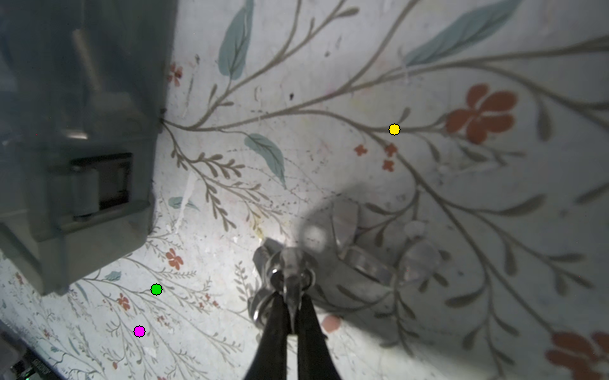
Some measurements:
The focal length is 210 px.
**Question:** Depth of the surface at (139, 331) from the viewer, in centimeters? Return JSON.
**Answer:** {"estimate_cm": 17.6}

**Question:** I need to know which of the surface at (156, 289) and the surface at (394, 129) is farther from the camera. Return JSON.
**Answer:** {"estimate": "surface at (156, 289)"}

